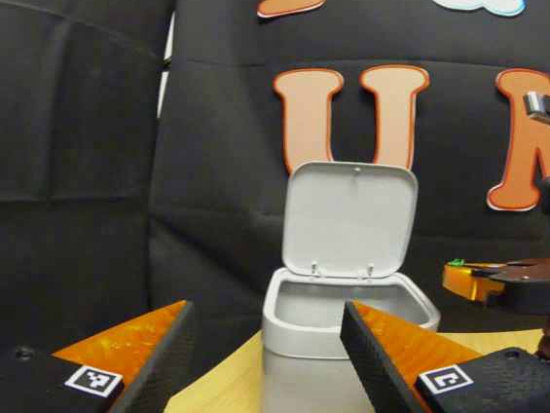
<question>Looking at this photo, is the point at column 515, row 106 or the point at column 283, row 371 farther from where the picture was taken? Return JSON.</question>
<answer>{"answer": "point at column 515, row 106"}</answer>
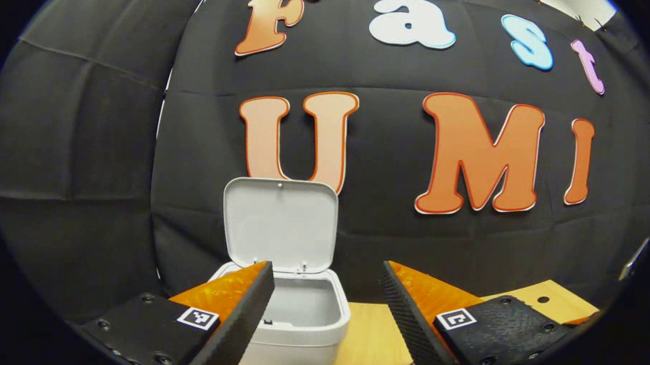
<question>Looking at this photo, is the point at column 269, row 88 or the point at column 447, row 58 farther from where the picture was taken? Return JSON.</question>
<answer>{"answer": "point at column 269, row 88"}</answer>
